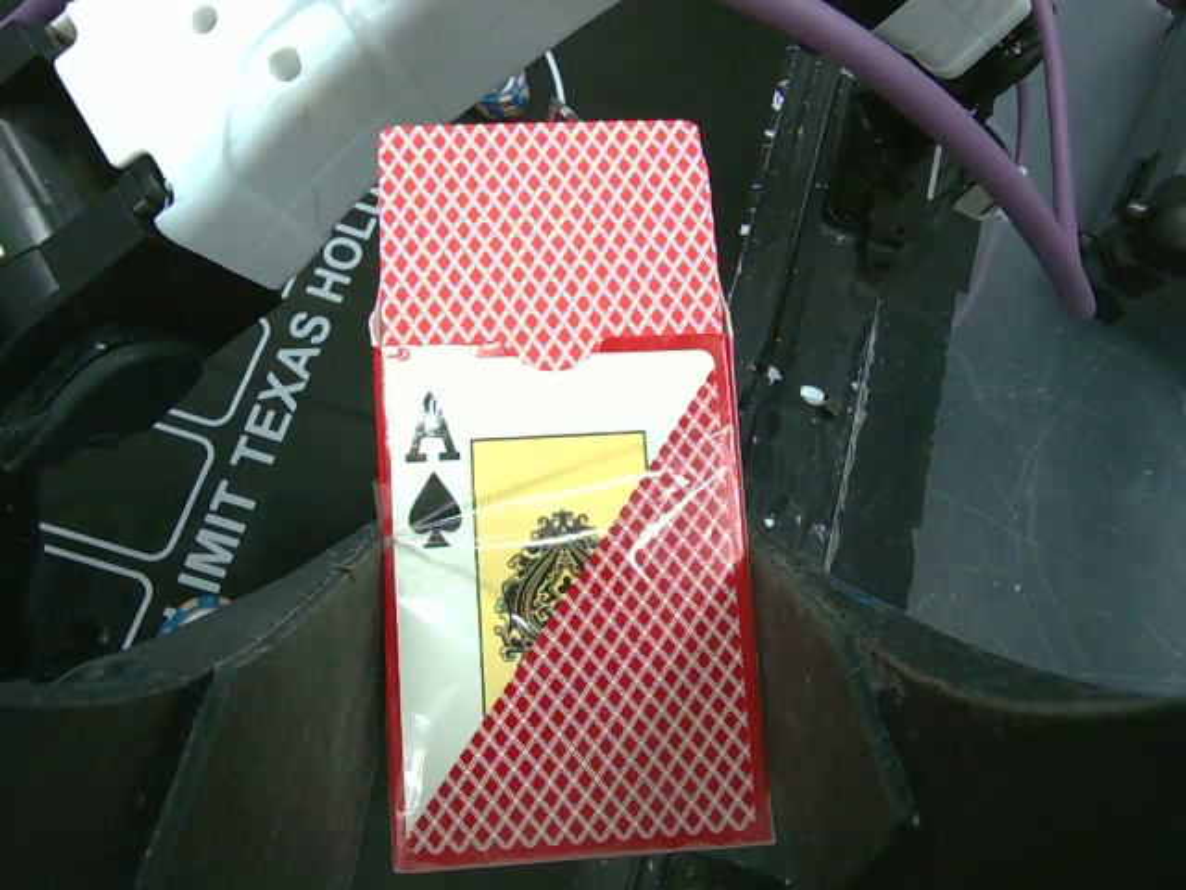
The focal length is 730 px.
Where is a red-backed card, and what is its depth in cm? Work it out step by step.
Position in the image: (575, 714)
Edges: (529, 126), (584, 856)
Size in pixels = √((584 - 529)² + (856 - 126)²) = 732 px
Physical size ≈ 13.2 cm
Depth = focal length · physical size / size in pixels = 730 · 13.2 / 732 = 13.2 cm
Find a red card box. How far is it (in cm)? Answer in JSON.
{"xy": [549, 245], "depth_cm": 13.6}
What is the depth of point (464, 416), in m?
0.128
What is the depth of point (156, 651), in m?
0.079
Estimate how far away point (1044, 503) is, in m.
0.474
